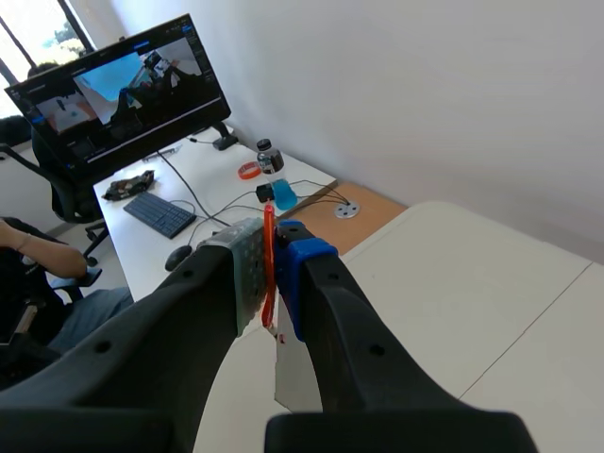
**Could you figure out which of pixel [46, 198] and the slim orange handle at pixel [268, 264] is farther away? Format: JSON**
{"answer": "pixel [46, 198]"}

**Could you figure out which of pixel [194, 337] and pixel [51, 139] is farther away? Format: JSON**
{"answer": "pixel [51, 139]"}

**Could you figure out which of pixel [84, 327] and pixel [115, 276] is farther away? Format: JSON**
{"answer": "pixel [115, 276]"}

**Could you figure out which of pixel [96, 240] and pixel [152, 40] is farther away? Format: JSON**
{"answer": "pixel [96, 240]"}

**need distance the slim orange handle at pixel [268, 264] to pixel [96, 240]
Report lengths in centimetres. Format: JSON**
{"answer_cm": 287.6}

